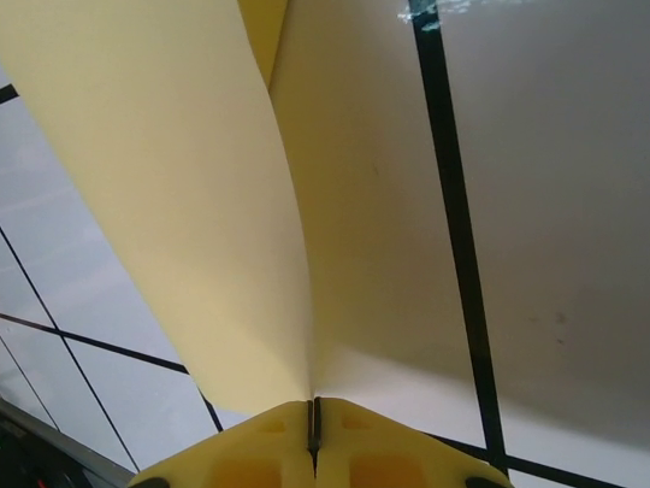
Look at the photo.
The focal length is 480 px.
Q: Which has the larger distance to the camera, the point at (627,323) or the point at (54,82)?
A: the point at (54,82)
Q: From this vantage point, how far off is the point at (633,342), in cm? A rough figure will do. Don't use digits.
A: seven centimetres
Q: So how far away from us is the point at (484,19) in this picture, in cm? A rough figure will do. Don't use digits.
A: six centimetres
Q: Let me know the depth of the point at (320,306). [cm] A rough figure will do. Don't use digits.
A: eleven centimetres
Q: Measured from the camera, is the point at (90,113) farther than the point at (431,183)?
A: yes
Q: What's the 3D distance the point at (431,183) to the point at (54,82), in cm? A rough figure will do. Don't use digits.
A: nine centimetres
